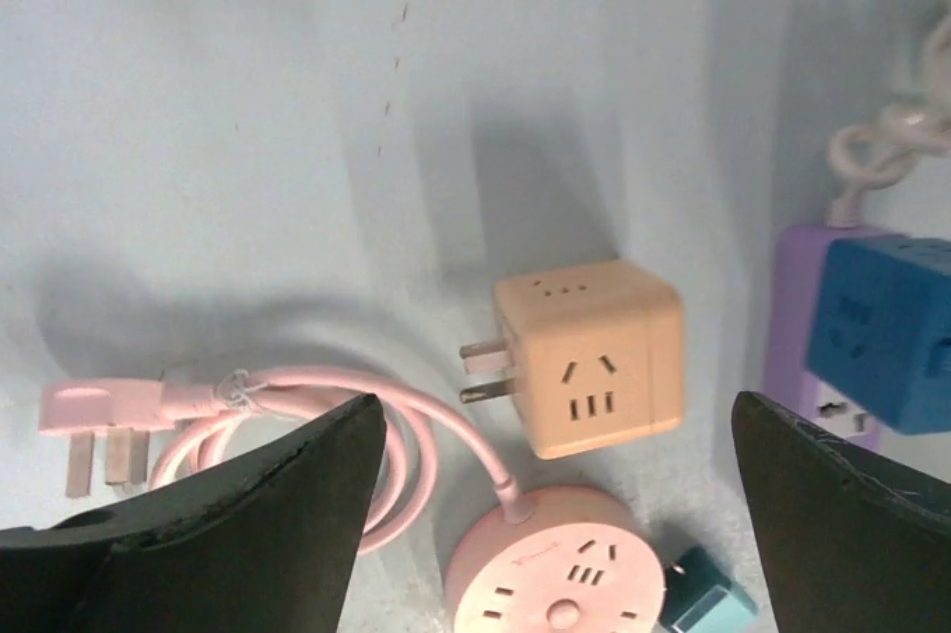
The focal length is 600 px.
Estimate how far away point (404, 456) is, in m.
0.25
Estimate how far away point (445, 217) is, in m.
0.23
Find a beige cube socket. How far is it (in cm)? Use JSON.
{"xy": [589, 348], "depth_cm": 20.0}
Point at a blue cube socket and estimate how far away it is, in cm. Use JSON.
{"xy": [939, 310], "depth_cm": 19.5}
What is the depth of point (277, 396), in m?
0.21
